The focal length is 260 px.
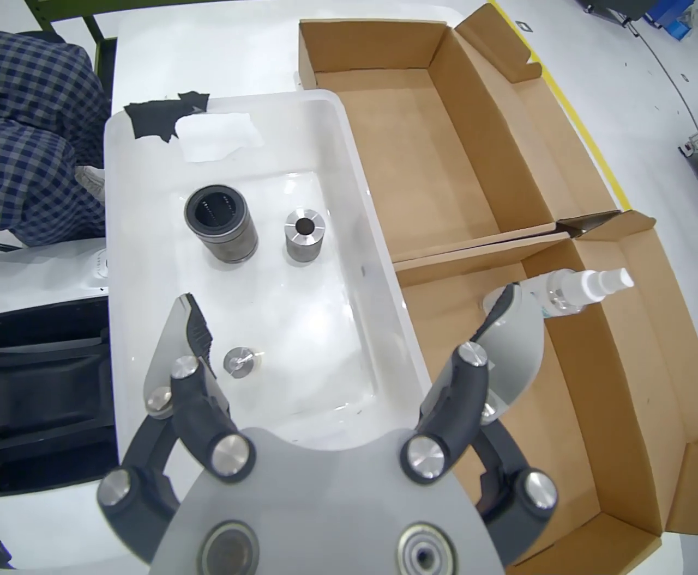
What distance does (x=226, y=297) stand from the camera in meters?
0.27

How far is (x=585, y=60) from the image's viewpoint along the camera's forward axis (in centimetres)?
175.0

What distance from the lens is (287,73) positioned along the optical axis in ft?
1.18

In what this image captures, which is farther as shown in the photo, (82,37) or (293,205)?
(82,37)

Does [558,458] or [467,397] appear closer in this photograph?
[467,397]

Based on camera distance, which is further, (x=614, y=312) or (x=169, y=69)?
(x=169, y=69)

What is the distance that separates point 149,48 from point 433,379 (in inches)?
22.68

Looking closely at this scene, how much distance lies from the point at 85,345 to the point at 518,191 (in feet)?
2.92

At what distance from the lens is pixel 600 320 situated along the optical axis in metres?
0.25

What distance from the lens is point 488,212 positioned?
0.34m

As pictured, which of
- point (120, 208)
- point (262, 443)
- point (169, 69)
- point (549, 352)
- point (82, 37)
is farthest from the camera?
point (82, 37)

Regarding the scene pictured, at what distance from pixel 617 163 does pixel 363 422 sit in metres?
2.21

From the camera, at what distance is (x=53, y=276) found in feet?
1.50

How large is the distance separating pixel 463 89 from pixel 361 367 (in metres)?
0.39

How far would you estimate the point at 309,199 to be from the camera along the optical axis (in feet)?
1.02

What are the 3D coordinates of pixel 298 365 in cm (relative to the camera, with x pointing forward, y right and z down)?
(26.3, -4.2, 9.0)

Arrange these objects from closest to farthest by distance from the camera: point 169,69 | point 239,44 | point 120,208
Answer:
1. point 120,208
2. point 169,69
3. point 239,44

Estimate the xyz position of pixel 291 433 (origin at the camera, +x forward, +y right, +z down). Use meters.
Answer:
(0.246, -0.047, 0.151)

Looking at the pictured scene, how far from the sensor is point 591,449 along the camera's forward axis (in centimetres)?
26.7

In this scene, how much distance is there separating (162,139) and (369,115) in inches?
10.12

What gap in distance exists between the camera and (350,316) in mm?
282

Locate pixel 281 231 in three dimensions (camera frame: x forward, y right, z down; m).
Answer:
(0.296, -0.067, -0.051)

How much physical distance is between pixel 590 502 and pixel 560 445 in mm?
78
